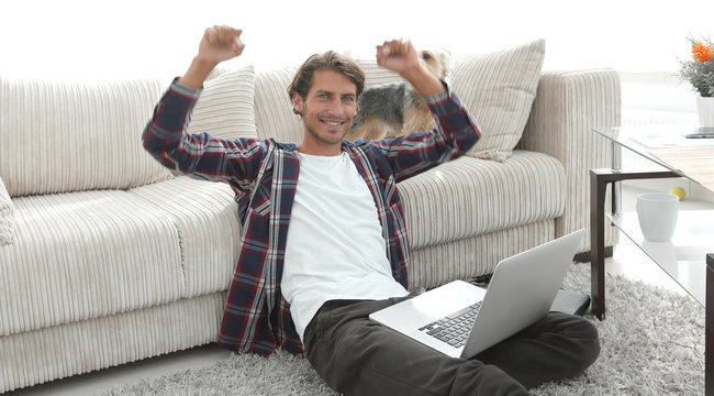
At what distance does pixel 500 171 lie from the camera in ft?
7.48

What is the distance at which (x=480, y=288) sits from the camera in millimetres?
1746

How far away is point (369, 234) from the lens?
69.4 inches

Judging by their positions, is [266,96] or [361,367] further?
[266,96]

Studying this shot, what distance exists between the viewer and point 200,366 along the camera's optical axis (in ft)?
6.01

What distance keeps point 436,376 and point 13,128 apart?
1.47m

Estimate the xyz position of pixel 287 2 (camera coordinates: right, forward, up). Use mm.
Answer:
(-319, 3285, 891)

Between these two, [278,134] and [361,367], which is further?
[278,134]

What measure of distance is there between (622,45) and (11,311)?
3.27m

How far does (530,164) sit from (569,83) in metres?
0.32

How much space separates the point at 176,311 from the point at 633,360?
3.73ft

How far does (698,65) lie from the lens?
205 centimetres

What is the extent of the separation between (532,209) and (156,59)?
168 centimetres

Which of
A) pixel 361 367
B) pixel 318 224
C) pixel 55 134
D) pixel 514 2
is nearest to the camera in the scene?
pixel 361 367

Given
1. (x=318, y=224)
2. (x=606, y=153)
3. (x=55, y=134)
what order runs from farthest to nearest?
(x=606, y=153) > (x=55, y=134) > (x=318, y=224)

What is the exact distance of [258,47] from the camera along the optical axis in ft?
10.6

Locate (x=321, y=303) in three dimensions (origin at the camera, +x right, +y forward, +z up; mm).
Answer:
(-80, 1616, -236)

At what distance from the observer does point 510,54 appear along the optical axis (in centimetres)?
245

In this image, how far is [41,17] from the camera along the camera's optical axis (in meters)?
2.77

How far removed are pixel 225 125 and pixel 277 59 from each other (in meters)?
1.09

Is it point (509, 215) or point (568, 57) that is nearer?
point (509, 215)

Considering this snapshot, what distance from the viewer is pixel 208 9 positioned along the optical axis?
3096mm

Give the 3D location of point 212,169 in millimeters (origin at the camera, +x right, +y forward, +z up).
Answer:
(-335, 1669, 65)
